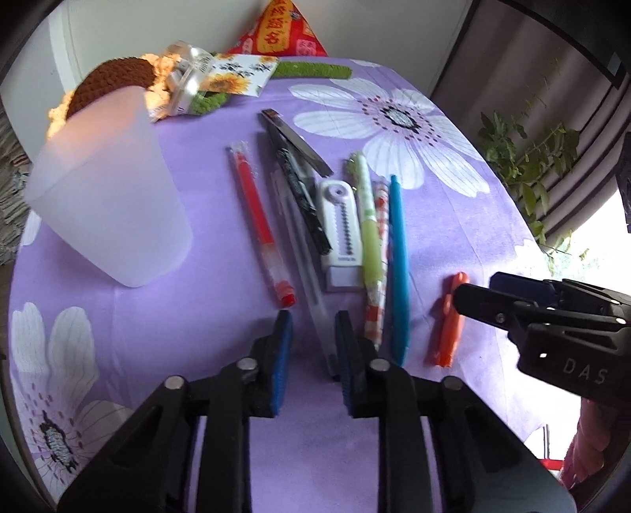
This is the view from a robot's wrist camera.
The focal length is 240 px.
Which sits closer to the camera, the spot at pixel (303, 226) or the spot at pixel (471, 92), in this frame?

the spot at pixel (303, 226)

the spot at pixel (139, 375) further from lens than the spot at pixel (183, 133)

no

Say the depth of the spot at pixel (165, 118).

19.3 cm

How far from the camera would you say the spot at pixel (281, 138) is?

18.4 cm

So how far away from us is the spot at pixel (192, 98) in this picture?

17.0 cm

